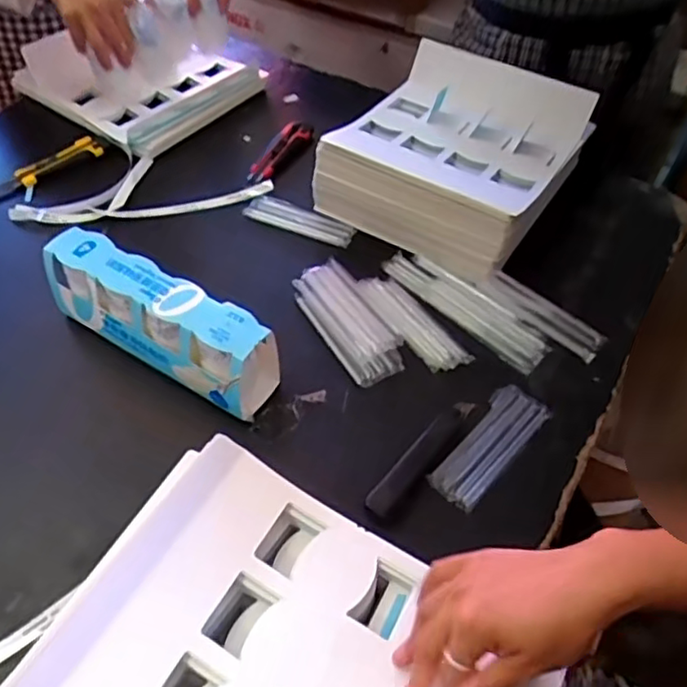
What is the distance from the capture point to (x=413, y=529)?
586 millimetres

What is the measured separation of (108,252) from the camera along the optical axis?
2.210 feet

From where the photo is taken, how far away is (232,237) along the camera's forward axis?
0.864 meters

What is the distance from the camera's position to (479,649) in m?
0.380

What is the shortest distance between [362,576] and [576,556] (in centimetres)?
16.5

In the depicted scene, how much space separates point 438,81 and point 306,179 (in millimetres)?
239

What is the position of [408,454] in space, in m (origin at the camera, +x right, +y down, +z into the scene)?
(0.065, 0.111, 0.641)

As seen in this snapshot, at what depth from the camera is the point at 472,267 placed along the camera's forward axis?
77.7cm

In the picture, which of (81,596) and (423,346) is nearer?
(81,596)

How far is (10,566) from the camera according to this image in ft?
1.895

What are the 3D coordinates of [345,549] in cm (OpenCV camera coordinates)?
(0.2, 16.1, 50.0)

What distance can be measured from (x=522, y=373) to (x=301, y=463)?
26.9 cm

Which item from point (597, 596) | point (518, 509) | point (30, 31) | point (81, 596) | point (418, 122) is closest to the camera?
point (597, 596)

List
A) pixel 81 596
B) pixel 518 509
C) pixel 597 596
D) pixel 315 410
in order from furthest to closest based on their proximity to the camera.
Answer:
pixel 315 410, pixel 518 509, pixel 81 596, pixel 597 596

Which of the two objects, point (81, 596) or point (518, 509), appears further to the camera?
point (518, 509)

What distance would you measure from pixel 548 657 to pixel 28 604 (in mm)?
428

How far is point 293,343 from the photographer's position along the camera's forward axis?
71.7 cm

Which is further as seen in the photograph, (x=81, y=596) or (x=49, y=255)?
(x=49, y=255)

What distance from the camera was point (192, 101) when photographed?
967mm

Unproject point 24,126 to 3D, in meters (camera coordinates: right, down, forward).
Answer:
(-0.494, -0.337, 0.995)

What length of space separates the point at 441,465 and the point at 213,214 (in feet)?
1.516

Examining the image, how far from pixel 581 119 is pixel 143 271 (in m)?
0.641

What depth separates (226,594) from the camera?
0.476 meters
